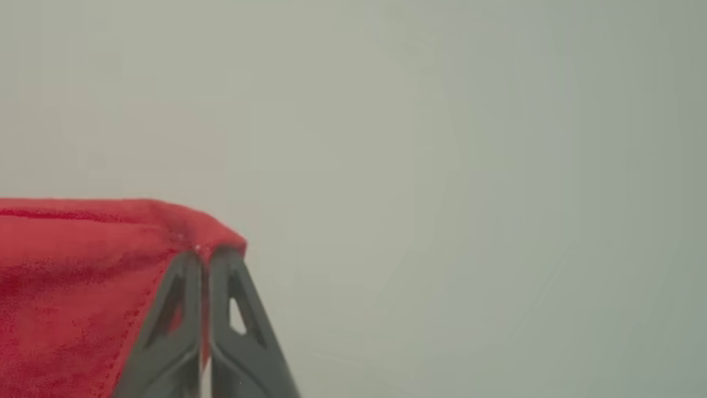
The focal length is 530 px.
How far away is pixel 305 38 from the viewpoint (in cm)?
25.3

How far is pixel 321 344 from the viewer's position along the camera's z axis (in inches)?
10.22

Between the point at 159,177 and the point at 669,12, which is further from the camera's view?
the point at 669,12

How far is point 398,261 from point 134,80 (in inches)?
6.03

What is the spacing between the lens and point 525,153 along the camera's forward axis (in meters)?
0.27

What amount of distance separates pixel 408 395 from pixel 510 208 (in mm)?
103

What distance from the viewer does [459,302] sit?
270 mm

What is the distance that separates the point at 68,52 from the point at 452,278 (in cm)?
21.4

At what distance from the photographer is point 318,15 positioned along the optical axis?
0.26m

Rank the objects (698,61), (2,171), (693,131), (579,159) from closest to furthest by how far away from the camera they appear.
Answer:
(2,171), (579,159), (693,131), (698,61)

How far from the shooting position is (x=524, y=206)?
272 millimetres

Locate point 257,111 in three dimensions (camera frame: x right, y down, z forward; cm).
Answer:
(-4.5, -4.2, 25.1)

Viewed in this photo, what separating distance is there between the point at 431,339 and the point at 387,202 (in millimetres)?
71

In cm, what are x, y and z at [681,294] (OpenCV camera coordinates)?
(15.4, 4.7, 28.7)

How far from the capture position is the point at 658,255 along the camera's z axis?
0.28m

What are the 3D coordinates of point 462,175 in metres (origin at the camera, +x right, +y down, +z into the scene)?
(0.049, -0.010, 0.267)

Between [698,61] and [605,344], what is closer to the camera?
[605,344]

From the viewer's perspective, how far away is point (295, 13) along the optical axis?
25.3 cm

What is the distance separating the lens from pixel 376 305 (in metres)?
0.26

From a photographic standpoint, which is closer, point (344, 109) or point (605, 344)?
point (344, 109)

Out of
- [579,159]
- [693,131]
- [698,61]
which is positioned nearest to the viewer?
[579,159]

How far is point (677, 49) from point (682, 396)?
0.19m

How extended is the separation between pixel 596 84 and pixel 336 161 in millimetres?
142
